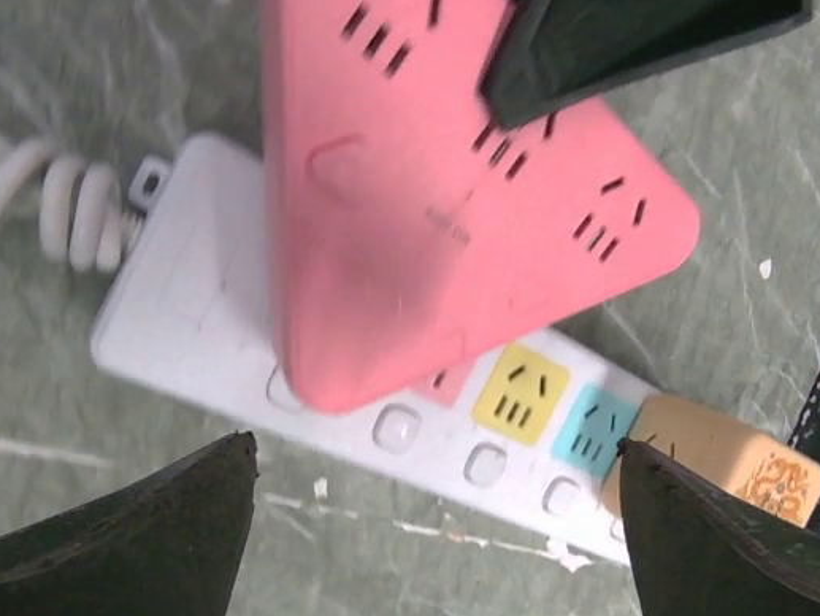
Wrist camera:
Quick sanity check: is the white power strip near (500, 437) closer than 62 mm to the end effector tips? (Y/N)
N
